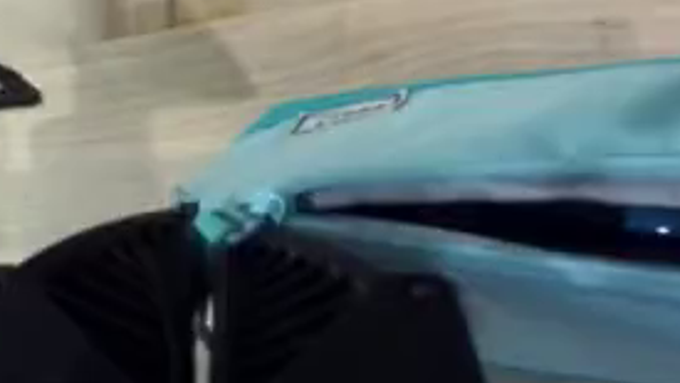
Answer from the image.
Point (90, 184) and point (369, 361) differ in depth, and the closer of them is point (369, 361).
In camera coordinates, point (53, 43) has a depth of 0.402 metres.
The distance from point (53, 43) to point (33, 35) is 0.013 metres.
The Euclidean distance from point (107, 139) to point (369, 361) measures 0.283 metres.
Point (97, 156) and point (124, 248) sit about 0.245 metres from each other.
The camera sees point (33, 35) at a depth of 0.407 metres.
